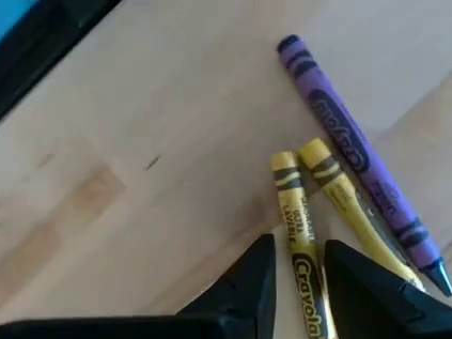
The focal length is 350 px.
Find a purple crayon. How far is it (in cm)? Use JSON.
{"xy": [313, 83], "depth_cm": 10.3}
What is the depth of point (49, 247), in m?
0.12
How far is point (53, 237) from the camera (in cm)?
11.7
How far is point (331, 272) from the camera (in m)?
0.10
